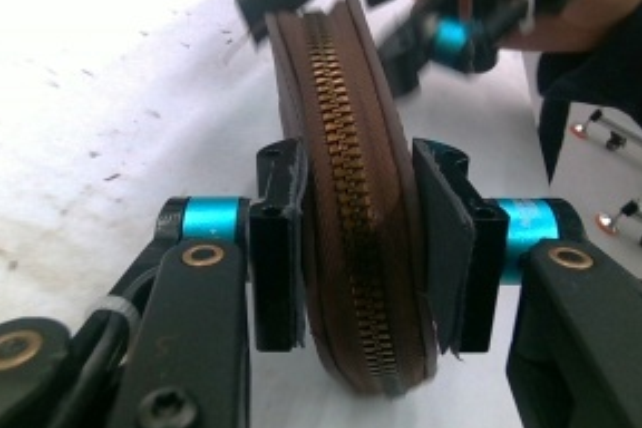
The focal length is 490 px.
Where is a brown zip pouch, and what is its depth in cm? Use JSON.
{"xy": [364, 241], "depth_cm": 9.8}
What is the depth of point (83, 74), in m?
0.191
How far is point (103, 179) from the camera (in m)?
0.161
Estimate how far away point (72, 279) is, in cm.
13.5
